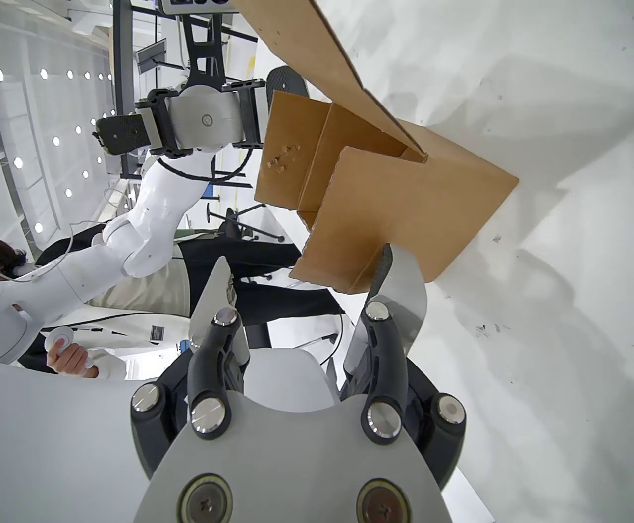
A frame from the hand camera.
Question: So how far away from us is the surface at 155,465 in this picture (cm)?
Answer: 5.5 centimetres.

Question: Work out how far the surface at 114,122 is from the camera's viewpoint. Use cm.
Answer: 13.3 centimetres.

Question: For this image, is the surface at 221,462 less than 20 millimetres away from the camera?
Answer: No.

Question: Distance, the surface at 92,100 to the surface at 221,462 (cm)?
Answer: 615.8 centimetres.

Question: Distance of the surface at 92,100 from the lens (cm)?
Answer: 401.1 centimetres.

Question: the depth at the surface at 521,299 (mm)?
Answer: 119 millimetres.

